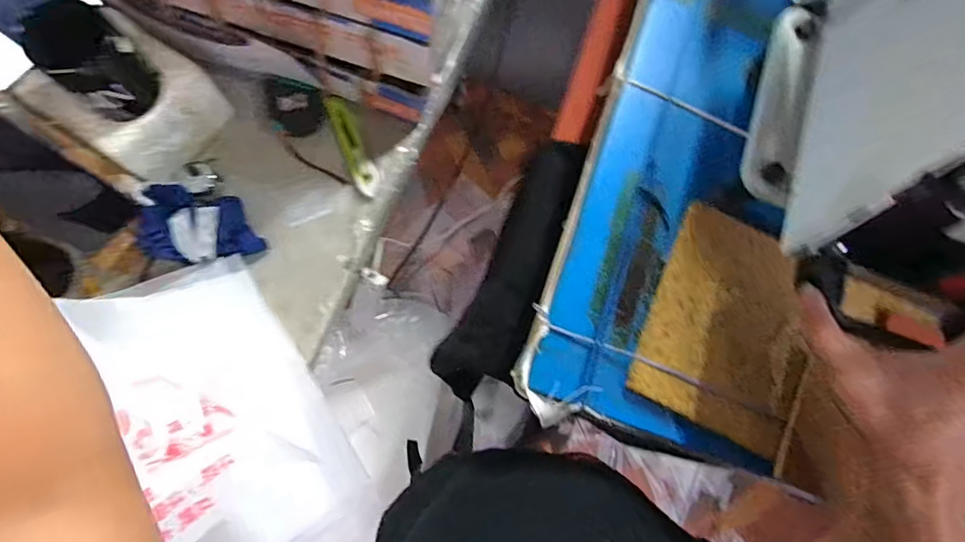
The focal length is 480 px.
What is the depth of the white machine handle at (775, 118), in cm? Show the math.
Edges: (800, 5), (760, 200)
True span across the view ≈ 16.8 cm
Span in pixels = sqrt((800 - 760)^2 + (200 - 5)^2) = 199 px
Depth = focal length * true span / span in pixels = 480 * 16.8 / 199 = 40.5 cm
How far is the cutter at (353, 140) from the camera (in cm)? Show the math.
Edges: (327, 94), (373, 197)
True span across the view ≈ 16.0 cm
Span in pixels = sqrt((373 - 327)^2 + (197 - 94)^2) = 113 px
Depth = focal length * true span / span in pixels = 480 * 16.0 / 113 = 68.0 cm
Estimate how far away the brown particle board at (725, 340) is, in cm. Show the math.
Edges: (770, 236), (701, 427)
True span across the view ≈ 17.8 cm
Span in pixels = sqrt((770 - 701)^2 + (427 - 236)^2) = 203 px
Depth = focal length * true span / span in pixels = 480 * 17.8 / 203 = 42.1 cm
